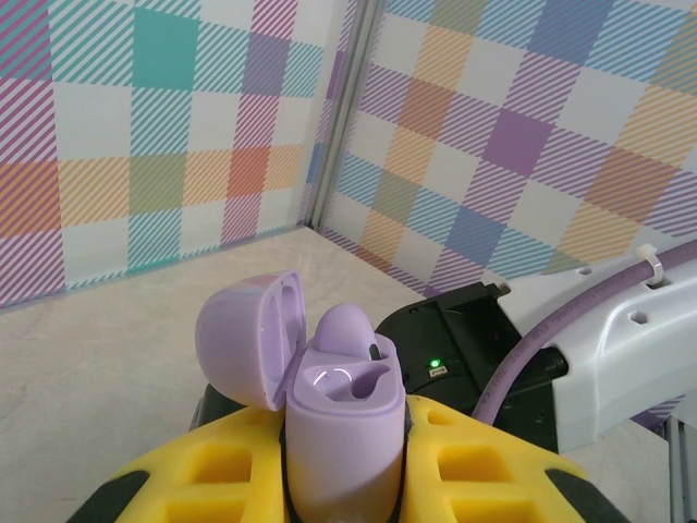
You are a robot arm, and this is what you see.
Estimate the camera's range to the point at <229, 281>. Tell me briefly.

Roughly 66.5 cm from the viewpoint.

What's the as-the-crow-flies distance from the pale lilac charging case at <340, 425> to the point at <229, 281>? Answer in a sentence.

It's about 62.8 cm.

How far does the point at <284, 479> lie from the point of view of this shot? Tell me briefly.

About 7.1 cm.

